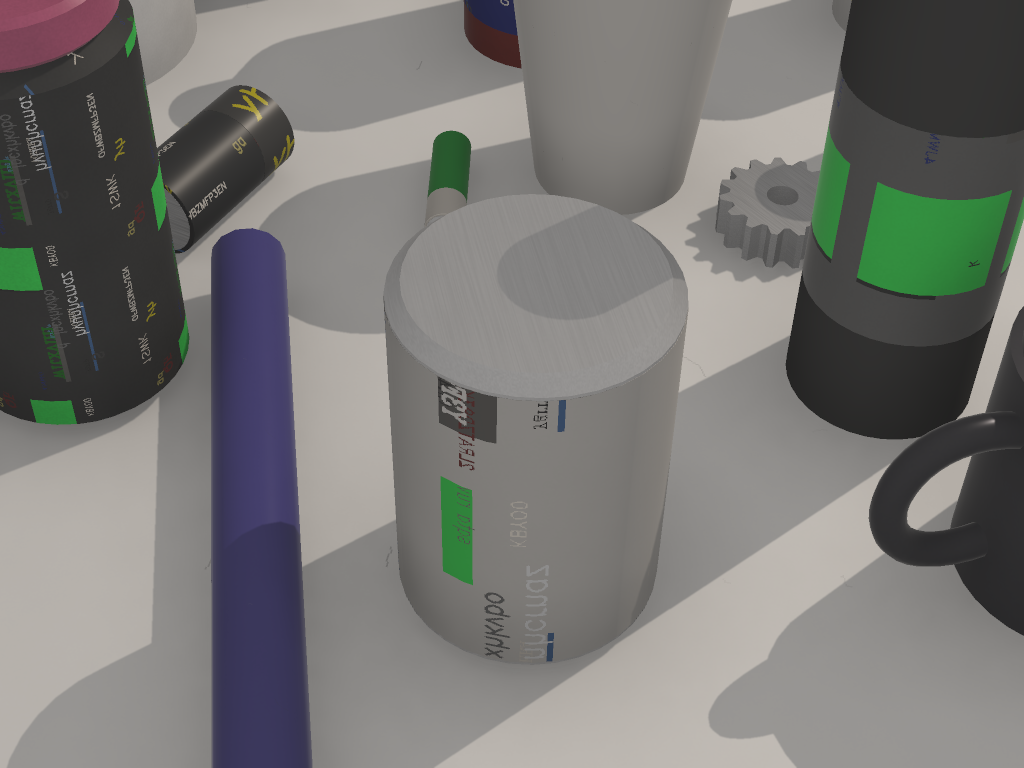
[request] Identify the one closer to the camera: the battery @ <221, 160> or the can @ <532, 422>.
[A] the can
[B] the battery
[reply] A
[request] how far between the can @ <532, 422> and the gear @ <768, 211>
[A] 22.0 cm
[B] 32.5 cm
[C] 47.9 cm
[reply] A
[request] Can you tell how far the gear @ <768, 211> is from the camera?
[A] 56.0 cm
[B] 35.1 cm
[reply] A
[request] What is the distance between the camera and the surface at <6, 297>?
[A] 96.4 cm
[B] 45.8 cm
[C] 21.7 cm
[D] 10.3 cm
[reply] B
[request] In three-dimensional space, how far apart are the mug @ <981, 501> and the battery @ <221, 160>?
[A] 12.8 cm
[B] 41.1 cm
[C] 27.9 cm
[D] 18.9 cm
[reply] C
[request] So how far is the surface at <652, 389> from the surface at <338, 158>?
[A] 26.0 cm
[B] 14.3 cm
[C] 4.3 cm
[D] 7.8 cm
[reply] A
[request] Is it more than 70 cm from the camera to the mug @ <981, 501>?
[A] No
[B] Yes
[reply] A
